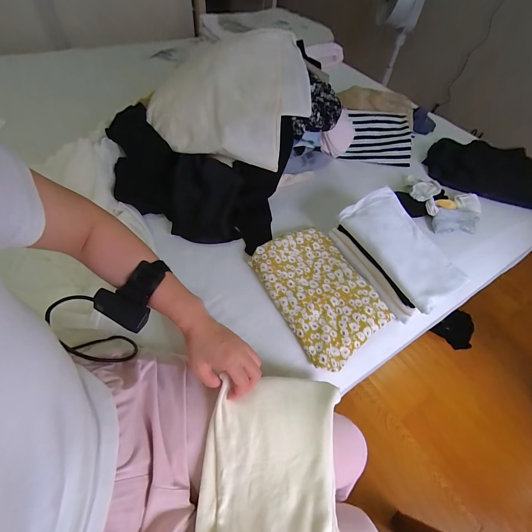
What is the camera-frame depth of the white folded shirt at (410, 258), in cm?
55.2
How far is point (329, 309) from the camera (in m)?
0.542
